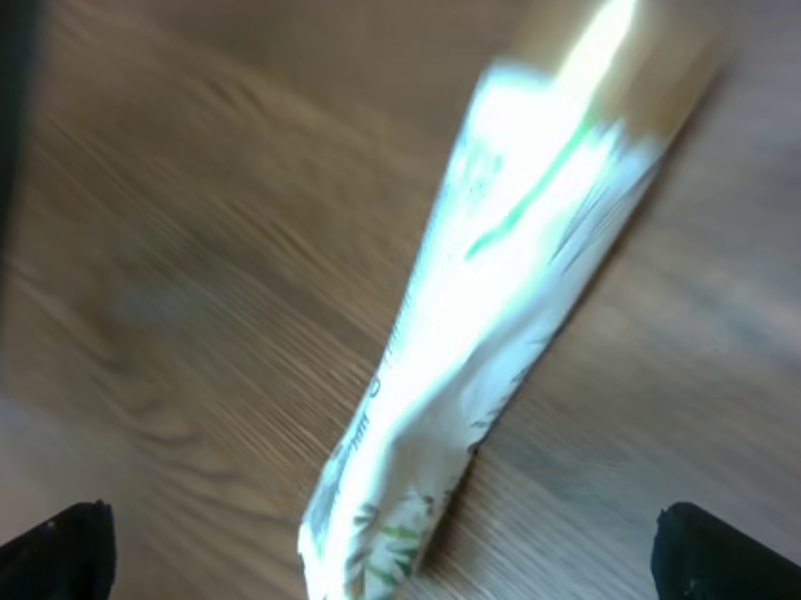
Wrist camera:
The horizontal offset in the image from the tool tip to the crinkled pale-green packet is 0.05 m right.
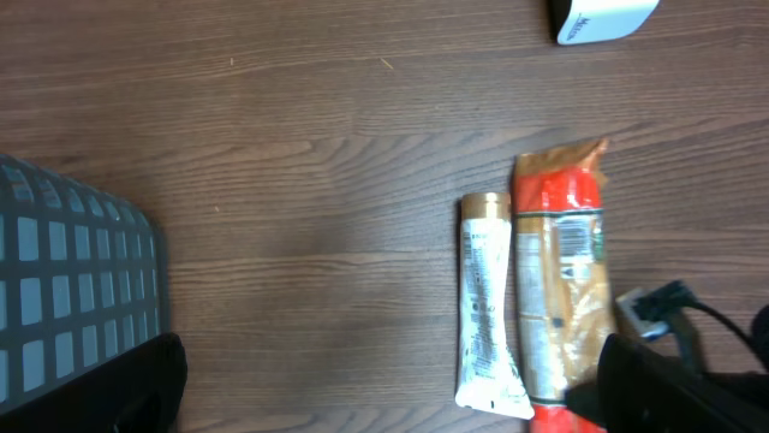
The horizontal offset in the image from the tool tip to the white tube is 0.10 m right.
